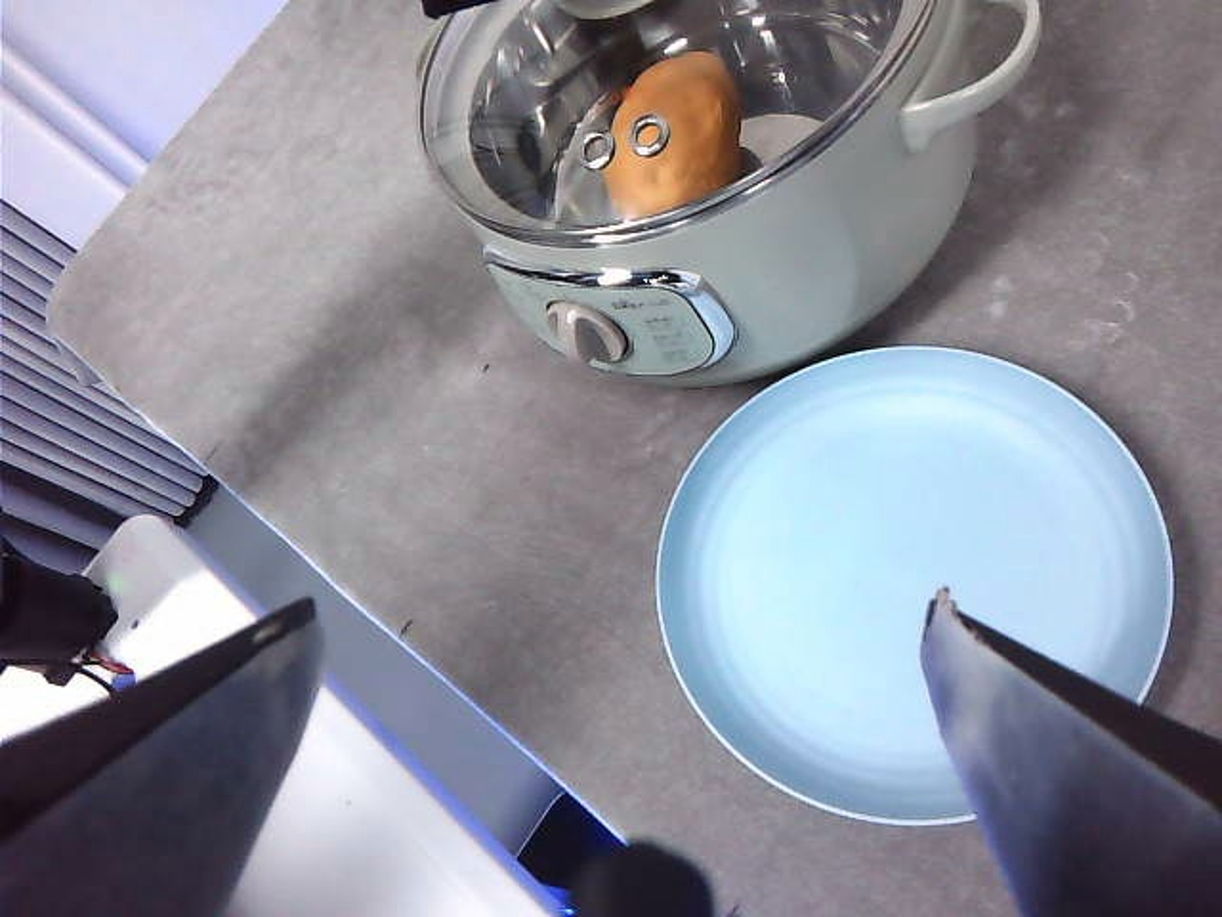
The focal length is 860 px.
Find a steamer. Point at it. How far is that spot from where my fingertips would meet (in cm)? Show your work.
Where the fingertips would meet: at (625, 621), depth ≈ 13.4 cm
Steamer: at (821, 228), depth ≈ 34.4 cm
Ahead = object depth − fingertip depth = 34.4 − 13.4 = 21.0 cm
Right of the fingertips ≈ 7.8 cm
Down from the fingertips ≈ -11.7 cm
Distance = √(ahead² + right² + down²) = √(21.0² + 7.8² + (-11.7)²) = 25.3 cm
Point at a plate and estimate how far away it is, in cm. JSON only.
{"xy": [915, 556], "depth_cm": 36.9}
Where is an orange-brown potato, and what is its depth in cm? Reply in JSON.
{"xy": [673, 130], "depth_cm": 38.9}
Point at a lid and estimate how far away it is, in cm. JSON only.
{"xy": [516, 115], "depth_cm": 45.4}
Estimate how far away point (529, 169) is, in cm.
45.1
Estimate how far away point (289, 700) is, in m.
0.116
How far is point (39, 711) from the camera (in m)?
0.532
